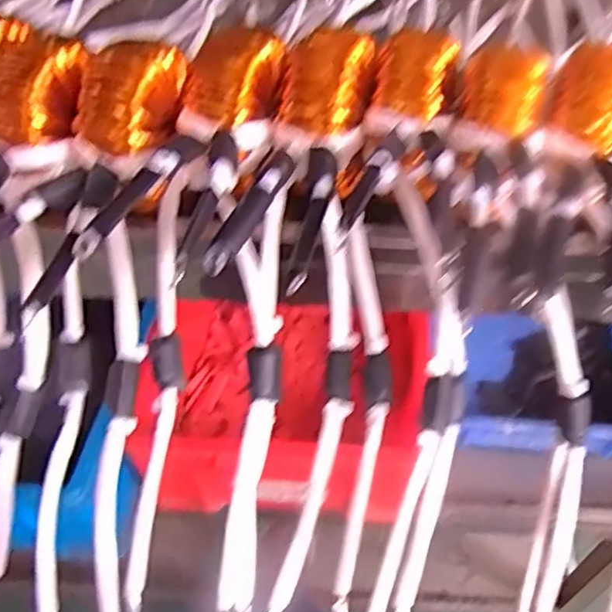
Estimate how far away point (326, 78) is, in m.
0.339
